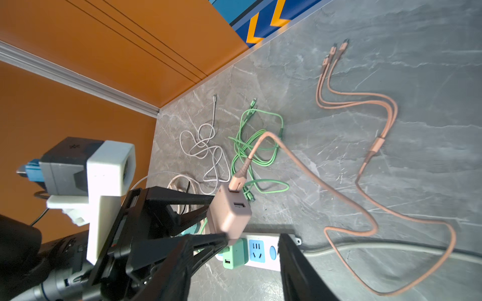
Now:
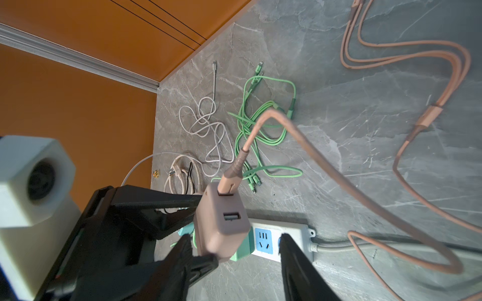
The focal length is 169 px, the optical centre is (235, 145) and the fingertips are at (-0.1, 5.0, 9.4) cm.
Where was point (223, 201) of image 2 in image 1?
[232, 195]
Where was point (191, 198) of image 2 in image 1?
[206, 197]
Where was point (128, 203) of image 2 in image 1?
[159, 198]
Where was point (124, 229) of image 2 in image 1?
[152, 222]
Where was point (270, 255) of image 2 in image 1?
[263, 264]
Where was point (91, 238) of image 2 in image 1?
[135, 221]
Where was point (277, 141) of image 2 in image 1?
[268, 162]
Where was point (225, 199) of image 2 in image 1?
[233, 194]
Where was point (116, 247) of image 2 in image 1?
[148, 234]
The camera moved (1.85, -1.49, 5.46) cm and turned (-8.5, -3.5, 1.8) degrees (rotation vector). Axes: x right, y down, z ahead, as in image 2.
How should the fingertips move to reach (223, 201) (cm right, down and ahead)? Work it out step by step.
Same point in image 1: (232, 195)
Lens distortion: small
With the camera's turn undone = (232, 195) rotated by (8.5, 3.5, -1.8) degrees = (243, 169)
Disparity in y = 169 - 201 = -32 px
Pixels from centre = 169 - 145 = 24 px
Depth = (focal length · move down - pixels from centre · move ahead) / disparity = (169 · (-1.49) - 24 · 5.46) / (-32) = (-251.81 - 131.04) / (-32) = -382.85 / (-32) = 12.0 cm
Right of the camera ≈ -0.8 cm
Down from the camera ≈ 3.7 cm
Offset = (right, down, depth) - fingertips = (-0.8, 3.7, 12.0) - (-0.1, 5.0, 9.4) = (-0.7, -1.3, 2.6) cm
Is that point where the fingertips would close? no
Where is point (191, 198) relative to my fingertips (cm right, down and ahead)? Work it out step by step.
Same point in image 1: (206, 197)
Lens distortion: small
With the camera's turn undone = (206, 197) rotated by (8.5, 3.5, -1.8) degrees = (219, 171)
Disparity in x = 219 - 191 = 28 px
Pixels from centre = 219 - 235 = -16 px
Depth = (focal length · move right - pixels from centre · move ahead) / disparity = (169 · 1.85 - (-16) · 5.46) / 28 = (312.65 - (-87.36)) / 28 = 400.01 / 28 = 14.3 cm
Right of the camera ≈ -3.6 cm
Down from the camera ≈ 4.2 cm
Offset = (right, down, depth) - fingertips = (-3.6, 4.2, 14.3) - (-0.1, 5.0, 9.4) = (-3.5, -0.8, 4.9) cm
Is that point where the fingertips would close? no
